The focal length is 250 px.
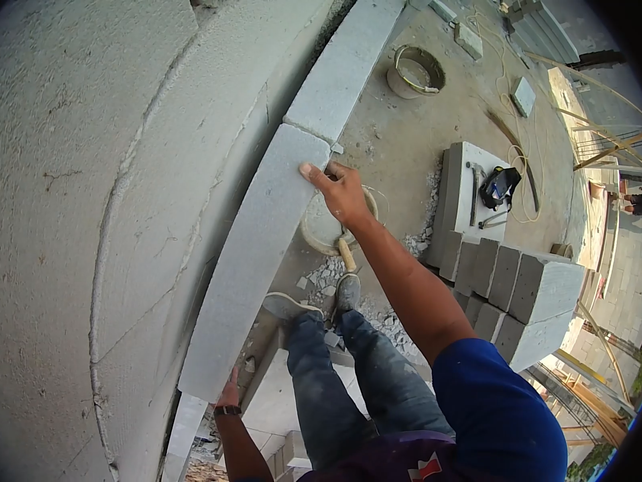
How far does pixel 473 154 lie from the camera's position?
0.93 m

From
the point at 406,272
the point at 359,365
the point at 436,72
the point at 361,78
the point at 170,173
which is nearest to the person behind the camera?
the point at 170,173

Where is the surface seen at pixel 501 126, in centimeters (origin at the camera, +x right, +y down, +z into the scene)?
(120.0, -74.0, 116.0)

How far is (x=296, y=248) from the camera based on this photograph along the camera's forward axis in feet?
3.43

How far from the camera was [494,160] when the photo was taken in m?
0.96

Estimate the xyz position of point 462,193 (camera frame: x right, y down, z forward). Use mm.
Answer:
(627, -210, 944)

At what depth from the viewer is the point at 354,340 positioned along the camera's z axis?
81.0 cm

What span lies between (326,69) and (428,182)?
2.977 feet

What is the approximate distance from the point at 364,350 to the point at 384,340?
2.74 inches

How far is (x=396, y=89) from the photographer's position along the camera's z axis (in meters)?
0.98

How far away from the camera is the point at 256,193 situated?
38.5 cm

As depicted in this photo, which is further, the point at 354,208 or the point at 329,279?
the point at 329,279

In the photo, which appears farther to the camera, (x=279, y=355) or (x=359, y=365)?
(x=279, y=355)

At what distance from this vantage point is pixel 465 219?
0.96 m

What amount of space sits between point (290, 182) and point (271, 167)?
39mm

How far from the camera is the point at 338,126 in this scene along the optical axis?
1.291 feet

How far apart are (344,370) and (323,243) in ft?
1.92

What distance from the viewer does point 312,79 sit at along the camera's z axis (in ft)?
1.22

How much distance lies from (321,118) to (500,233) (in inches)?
44.98

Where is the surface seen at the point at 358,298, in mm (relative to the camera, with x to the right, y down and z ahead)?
(176, 266, 1111)

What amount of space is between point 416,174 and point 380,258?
883 millimetres

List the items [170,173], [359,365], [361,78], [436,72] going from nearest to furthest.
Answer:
[170,173]
[361,78]
[359,365]
[436,72]

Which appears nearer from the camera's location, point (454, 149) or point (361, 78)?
point (361, 78)
